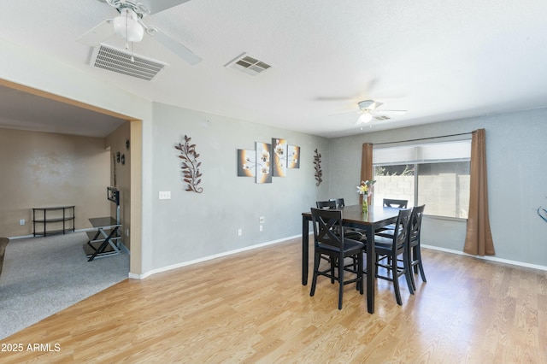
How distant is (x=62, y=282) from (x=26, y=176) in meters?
4.10

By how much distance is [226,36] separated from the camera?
177 centimetres

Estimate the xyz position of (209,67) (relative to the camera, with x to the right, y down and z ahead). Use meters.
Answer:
(-0.62, -1.11, 2.26)

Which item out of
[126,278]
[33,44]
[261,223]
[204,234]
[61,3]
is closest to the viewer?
[61,3]

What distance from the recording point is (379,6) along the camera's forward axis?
1.46 metres

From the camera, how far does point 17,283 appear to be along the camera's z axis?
9.71ft

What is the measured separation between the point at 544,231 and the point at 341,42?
169 inches

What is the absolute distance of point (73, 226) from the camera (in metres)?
5.96

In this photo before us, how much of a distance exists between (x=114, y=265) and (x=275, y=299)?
8.81 feet

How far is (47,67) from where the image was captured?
2.10m

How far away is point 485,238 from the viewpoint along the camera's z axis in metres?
3.89

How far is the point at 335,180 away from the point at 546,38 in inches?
174

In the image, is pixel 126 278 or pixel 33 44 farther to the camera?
pixel 126 278

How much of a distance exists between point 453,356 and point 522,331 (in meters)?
0.87

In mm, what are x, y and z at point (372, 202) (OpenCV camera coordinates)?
(2254, 459, 5332)

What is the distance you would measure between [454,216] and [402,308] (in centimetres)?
279

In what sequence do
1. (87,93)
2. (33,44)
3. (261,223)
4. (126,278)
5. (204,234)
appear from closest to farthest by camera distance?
(33,44) → (87,93) → (126,278) → (204,234) → (261,223)

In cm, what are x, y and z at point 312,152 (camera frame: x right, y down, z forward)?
(96, -73, 577)

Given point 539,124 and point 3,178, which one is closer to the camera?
point 539,124

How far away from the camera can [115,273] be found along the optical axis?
334 cm

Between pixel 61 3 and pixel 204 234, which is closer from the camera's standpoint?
pixel 61 3

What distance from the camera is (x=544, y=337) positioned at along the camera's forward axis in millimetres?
1982

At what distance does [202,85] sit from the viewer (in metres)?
2.71
